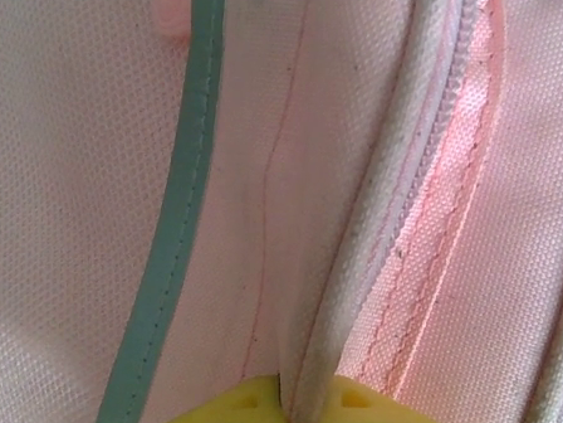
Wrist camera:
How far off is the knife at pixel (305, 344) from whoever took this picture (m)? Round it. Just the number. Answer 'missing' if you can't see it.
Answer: missing
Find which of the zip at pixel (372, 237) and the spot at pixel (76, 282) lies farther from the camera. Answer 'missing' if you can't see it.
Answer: spot at pixel (76, 282)
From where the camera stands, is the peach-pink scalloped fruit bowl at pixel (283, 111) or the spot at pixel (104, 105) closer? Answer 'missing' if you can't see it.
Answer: missing
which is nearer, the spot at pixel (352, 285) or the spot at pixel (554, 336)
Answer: spot at pixel (352, 285)
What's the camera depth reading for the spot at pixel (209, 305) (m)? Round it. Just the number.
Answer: 0.10
